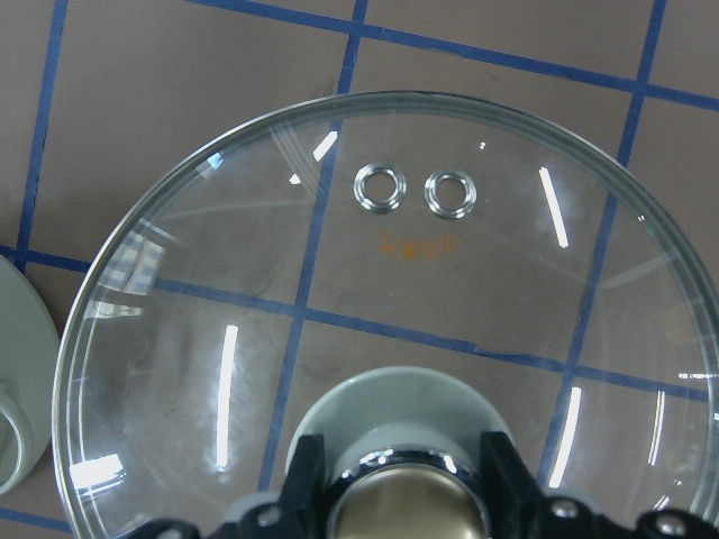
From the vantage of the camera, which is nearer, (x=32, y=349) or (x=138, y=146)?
(x=32, y=349)

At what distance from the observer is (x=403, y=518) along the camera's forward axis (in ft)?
0.398

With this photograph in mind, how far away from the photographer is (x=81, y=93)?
1.407 ft

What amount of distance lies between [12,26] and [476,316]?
0.453m

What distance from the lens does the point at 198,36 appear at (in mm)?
423

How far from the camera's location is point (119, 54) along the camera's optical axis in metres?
0.425

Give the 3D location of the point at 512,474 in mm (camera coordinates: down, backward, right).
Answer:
(52, -129, 37)

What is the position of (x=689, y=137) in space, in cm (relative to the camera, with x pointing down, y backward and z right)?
(-10.5, -42.3, 26.4)

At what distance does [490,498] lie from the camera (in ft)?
0.462

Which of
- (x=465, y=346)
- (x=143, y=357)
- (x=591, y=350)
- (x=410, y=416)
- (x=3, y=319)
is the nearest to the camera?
(x=410, y=416)

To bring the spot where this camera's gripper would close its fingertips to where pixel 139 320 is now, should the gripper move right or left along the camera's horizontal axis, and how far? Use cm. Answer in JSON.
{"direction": "left", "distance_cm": 9.7}

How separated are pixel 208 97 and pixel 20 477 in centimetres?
30.7

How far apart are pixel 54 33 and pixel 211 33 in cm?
13.1

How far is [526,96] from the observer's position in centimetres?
42.2

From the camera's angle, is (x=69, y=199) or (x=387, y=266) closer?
(x=387, y=266)

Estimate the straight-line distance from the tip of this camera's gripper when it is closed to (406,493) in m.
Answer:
0.036

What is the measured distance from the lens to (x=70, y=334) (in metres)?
0.175

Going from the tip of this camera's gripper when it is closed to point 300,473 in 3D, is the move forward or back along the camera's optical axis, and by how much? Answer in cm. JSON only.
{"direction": "back", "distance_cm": 2.9}

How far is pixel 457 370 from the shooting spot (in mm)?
448

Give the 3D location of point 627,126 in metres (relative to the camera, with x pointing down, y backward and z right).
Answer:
(-0.114, -0.423, 0.213)

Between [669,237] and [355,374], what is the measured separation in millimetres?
278

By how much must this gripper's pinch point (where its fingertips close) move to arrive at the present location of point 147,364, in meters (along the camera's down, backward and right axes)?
(-0.020, -0.049, -0.099)

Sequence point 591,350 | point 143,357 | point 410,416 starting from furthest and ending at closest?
point 591,350 > point 143,357 > point 410,416

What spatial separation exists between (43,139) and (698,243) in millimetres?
554

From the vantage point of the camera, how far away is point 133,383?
204mm

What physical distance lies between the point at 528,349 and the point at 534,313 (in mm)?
35
